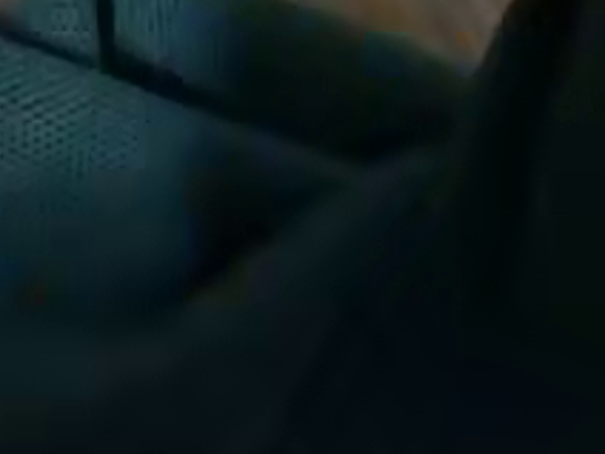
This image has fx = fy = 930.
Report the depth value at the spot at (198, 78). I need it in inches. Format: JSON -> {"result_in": 4.0}
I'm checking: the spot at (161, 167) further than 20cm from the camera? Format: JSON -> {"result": false}
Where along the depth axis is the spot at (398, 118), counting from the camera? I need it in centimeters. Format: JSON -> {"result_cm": 11.0}
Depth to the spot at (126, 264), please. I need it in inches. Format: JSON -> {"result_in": 3.8}
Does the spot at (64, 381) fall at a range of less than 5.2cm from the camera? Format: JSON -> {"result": false}
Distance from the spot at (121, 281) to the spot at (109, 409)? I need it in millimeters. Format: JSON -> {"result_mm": 14}
